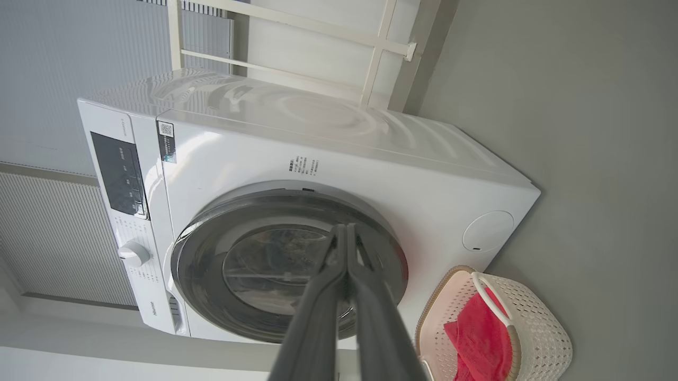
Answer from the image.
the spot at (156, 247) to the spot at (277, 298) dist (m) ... 0.273
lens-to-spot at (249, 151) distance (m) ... 0.390
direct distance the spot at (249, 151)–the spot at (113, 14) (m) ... 1.000
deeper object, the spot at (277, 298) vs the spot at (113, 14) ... spot at (113, 14)
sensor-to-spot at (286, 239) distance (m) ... 0.497
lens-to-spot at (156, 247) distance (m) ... 0.497
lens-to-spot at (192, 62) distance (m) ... 0.978
